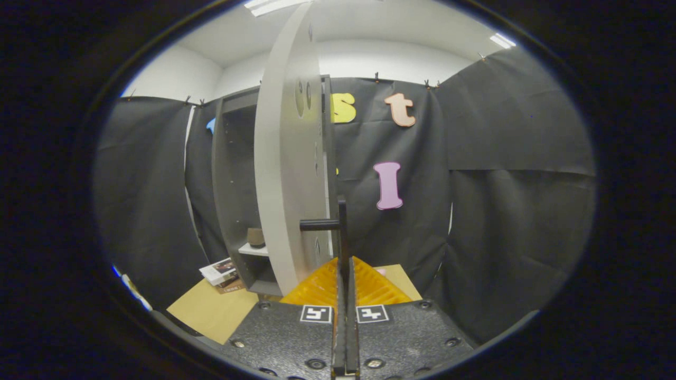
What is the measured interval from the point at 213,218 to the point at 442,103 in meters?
1.771

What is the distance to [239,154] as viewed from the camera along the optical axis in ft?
1.897

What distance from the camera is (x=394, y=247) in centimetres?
102.2

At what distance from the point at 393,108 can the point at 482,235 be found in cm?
101.0

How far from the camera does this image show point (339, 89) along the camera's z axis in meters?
0.929

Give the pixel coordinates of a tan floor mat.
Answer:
(211, 311)

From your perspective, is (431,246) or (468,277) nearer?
(468,277)

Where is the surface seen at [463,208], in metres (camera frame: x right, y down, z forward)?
(0.711, 0.112, 0.816)

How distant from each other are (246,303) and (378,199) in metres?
0.976

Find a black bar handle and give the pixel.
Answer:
(341, 221)

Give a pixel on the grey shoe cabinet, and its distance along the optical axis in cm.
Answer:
[232, 174], 54.1 cm

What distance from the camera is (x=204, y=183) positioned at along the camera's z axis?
876mm

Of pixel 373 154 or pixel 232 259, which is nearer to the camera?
pixel 232 259

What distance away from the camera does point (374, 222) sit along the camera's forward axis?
3.309ft

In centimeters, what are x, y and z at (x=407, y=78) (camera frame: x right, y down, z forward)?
(47.0, -95.2, 89.2)

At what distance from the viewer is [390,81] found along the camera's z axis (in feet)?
2.951

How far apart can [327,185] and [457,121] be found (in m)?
0.901

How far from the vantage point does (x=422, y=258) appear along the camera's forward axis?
100.5 centimetres

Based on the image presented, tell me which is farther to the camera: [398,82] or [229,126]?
[398,82]

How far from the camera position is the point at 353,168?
97.6cm

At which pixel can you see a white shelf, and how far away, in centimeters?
[253, 250], 51.9 centimeters
